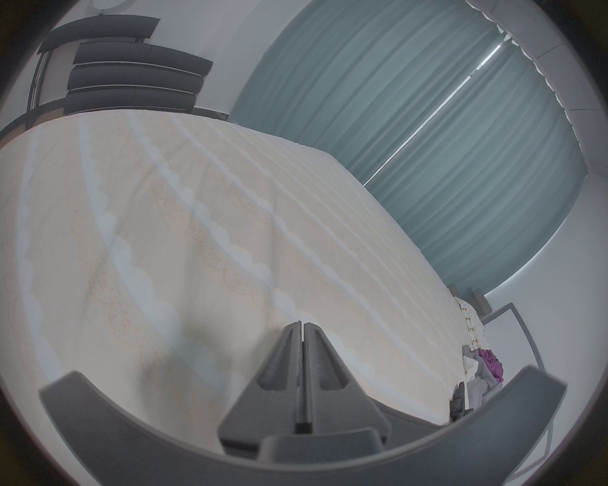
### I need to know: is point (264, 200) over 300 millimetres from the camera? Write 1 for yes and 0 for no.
0

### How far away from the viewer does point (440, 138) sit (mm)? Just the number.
878

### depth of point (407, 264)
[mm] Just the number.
483

